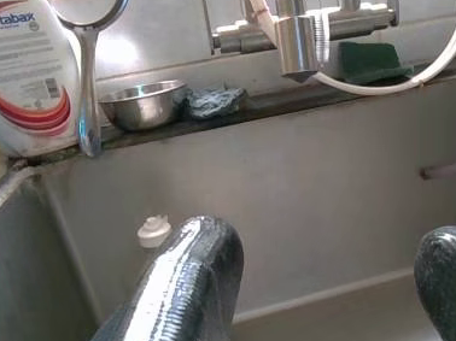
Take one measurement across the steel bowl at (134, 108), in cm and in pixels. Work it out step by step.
Physical span ≈ 7.8 cm
Endpoints: (106, 116), (186, 96)
Span in the image = √((186 − 106)² + (116 − 96)²) = 82 px
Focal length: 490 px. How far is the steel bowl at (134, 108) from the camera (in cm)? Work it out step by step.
Distance = focal length × physical span / span in the image = 490 × 7.8 / 82 = 46.6 cm
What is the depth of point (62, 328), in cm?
41.7
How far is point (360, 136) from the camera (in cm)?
52.6
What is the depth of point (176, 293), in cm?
6.8
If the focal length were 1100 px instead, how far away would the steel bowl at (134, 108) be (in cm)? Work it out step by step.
Distance = focal length × physical span / span in the image = 1100 × 7.8 / 82 = 104.6 cm
